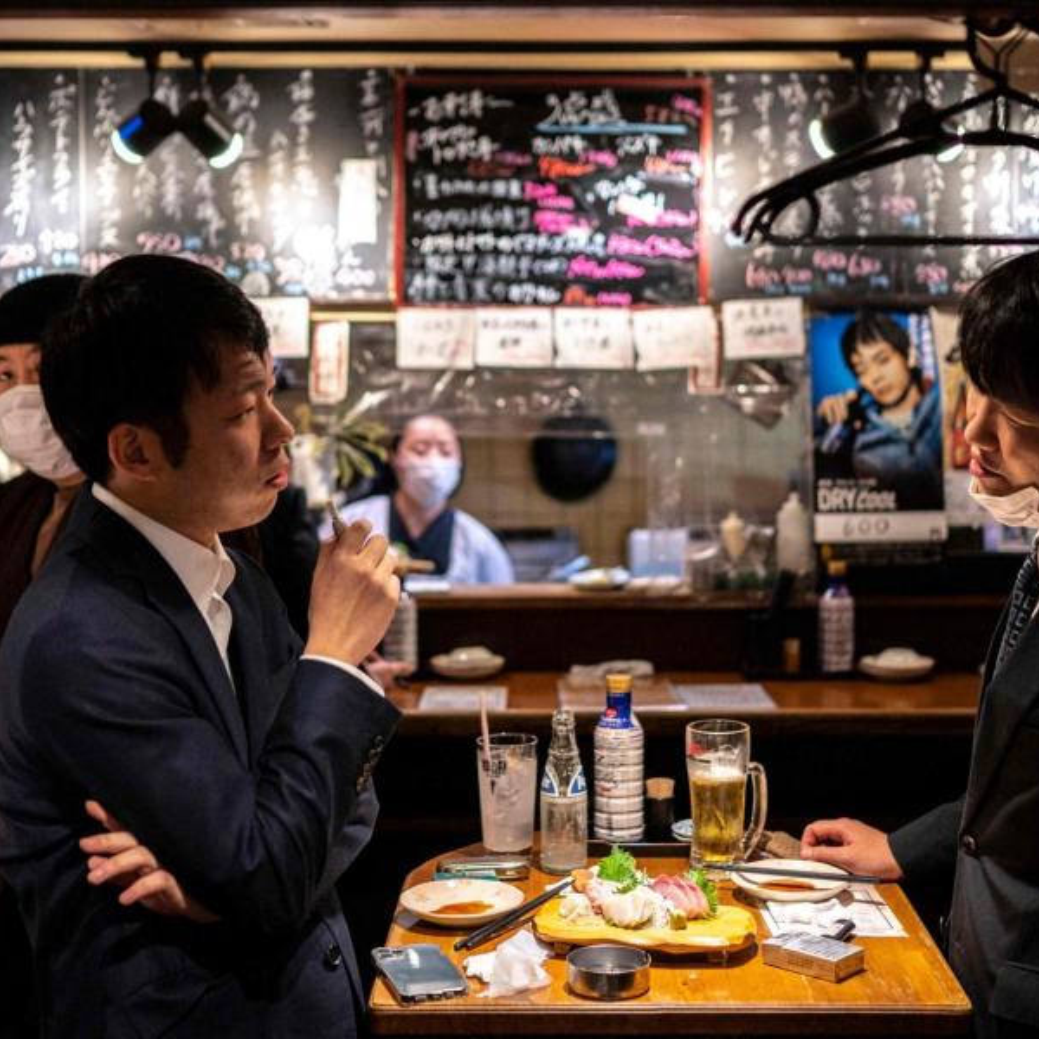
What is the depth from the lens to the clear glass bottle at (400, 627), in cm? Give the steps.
Edges: (412, 596), (386, 660)
Physical size across the view ~ 24.1 cm
Size in pixels = sqrt((412 - 386)**2 + (660 - 596)**2) = 69 px
Focal length ~ 1520 px
Distance from the camera = focal length * physical size / size in pixels = 1520 * 24.1 / 69 = 530.9 cm
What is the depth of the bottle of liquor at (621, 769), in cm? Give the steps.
Edges: (618, 674), (618, 844)
Physical size across the view ~ 34.0 cm
Size in pixels = 844 - 674 = 170 px
Distance from the camera = focal length * physical size / size in pixels = 1520 * 34.0 / 170 = 304.0 cm
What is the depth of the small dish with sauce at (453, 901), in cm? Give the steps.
Edges: (398, 901), (522, 901)
Physical size across the view ~ 22.1 cm
Size in pixels = 522 - 398 = 124 px
Distance from the camera = focal length * physical size / size in pixels = 1520 * 22.1 / 124 = 270.9 cm
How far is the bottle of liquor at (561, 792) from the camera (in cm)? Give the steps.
Edges: (564, 708), (564, 874)
Physical size across the view ~ 32.5 cm
Size in pixels = 874 - 708 = 166 px
Distance from the camera = focal length * physical size / size in pixels = 1520 * 32.5 / 166 = 297.6 cm
